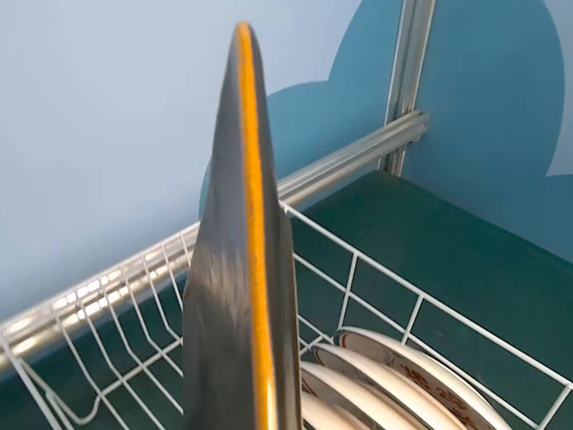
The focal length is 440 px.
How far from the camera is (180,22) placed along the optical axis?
49.6 cm

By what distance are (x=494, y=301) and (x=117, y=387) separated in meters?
0.482

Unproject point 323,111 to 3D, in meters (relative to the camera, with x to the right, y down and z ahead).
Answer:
(0.055, -0.138, 0.712)

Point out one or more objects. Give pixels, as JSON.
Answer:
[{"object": "square plate", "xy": [234, 409]}]

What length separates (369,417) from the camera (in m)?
0.250

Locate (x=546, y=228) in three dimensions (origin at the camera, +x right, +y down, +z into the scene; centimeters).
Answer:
(41.3, 2.6, 71.3)

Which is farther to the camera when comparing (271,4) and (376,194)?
(376,194)

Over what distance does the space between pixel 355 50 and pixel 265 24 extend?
18.9 cm

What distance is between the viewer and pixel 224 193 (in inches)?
4.25

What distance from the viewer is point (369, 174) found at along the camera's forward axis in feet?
2.714

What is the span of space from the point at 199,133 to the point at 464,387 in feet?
1.338

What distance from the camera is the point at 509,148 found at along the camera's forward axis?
723 mm

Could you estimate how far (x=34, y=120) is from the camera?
0.424 meters

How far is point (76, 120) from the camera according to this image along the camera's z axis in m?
0.452

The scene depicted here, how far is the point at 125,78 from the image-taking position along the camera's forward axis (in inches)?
18.58

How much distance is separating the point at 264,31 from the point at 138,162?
21.3 cm

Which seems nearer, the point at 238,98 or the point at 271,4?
the point at 238,98

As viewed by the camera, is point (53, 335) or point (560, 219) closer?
point (53, 335)
